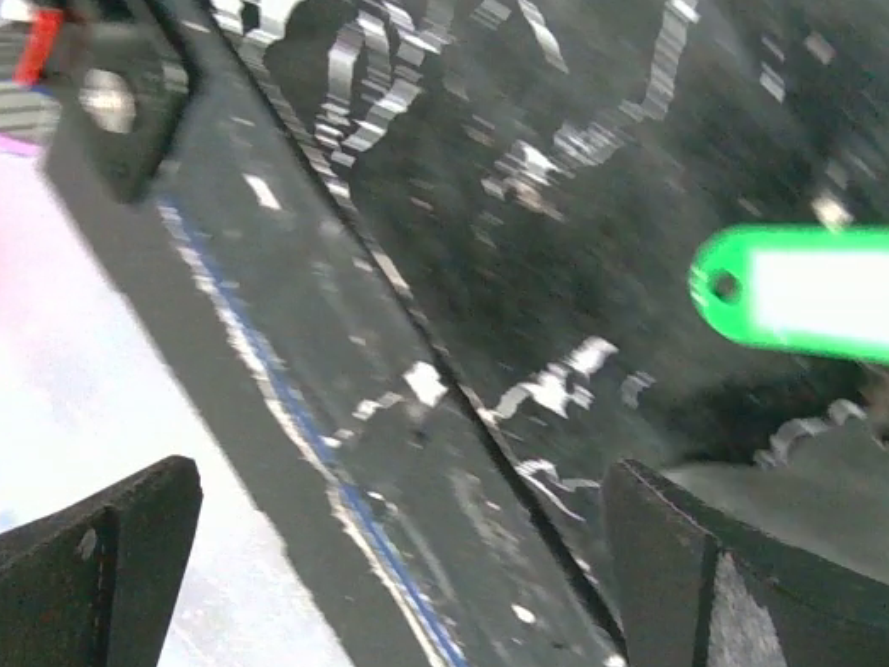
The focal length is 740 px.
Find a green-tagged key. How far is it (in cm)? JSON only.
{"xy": [850, 293], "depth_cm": 12.8}
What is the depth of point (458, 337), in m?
0.19
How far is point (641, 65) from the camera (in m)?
0.14
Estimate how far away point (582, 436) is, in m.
0.18
